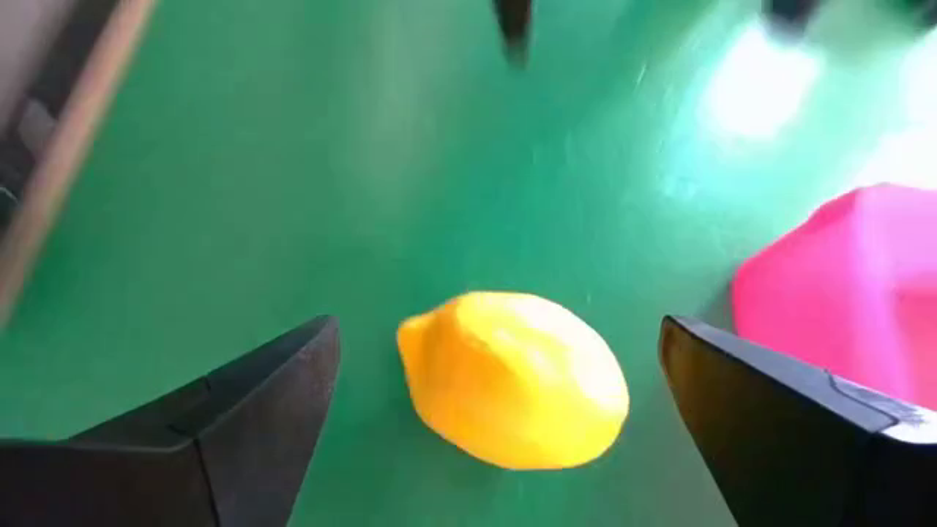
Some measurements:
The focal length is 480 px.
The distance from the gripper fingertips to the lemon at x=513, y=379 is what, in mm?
12 mm
